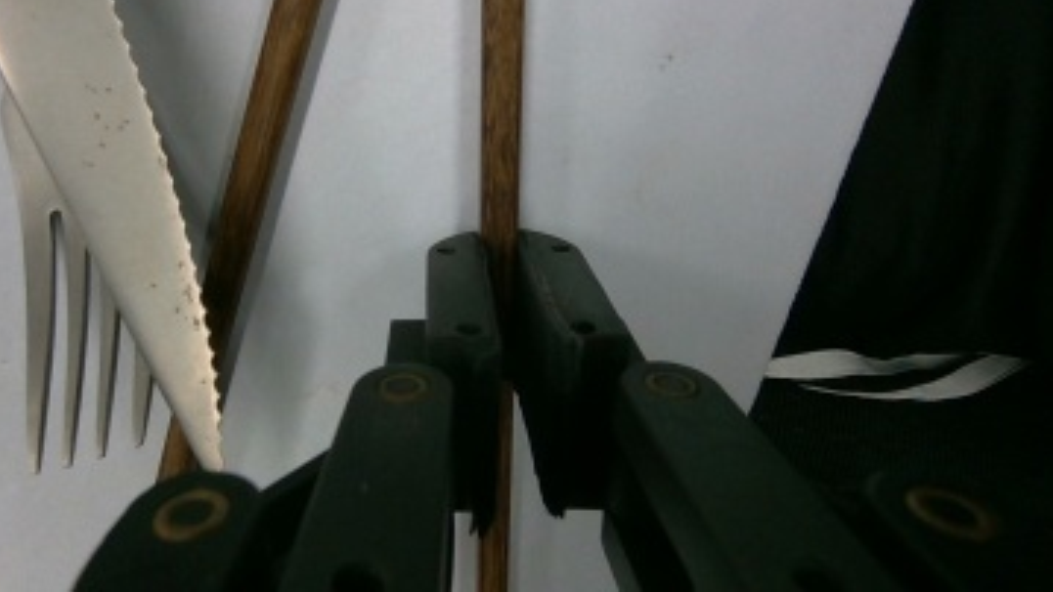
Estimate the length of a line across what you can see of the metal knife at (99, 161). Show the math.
Physical span ≈ 1.5 cm
Opposite edges: (55, 183), (158, 133)
Span in pixels = √((158 − 55)² + (183 − 133)²) = 114 px
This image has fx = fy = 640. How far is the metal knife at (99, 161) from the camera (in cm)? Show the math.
Depth = focal length × physical span / span in pixels = 640 × 1.5 / 114 = 8.4 cm
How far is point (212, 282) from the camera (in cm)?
10.6
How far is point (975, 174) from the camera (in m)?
0.16
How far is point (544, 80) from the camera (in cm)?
10.2
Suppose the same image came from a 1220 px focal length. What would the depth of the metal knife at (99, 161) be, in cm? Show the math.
Depth = focal length × physical span / span in pixels = 1220 × 1.5 / 114 = 16.1 cm
